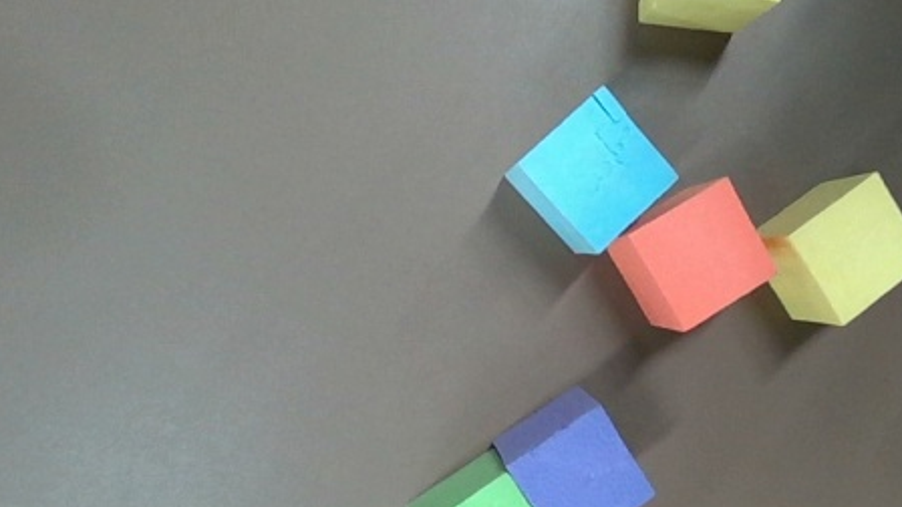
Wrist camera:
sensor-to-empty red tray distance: Not visible.
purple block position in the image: x=576, y=469
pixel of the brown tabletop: x=182, y=240
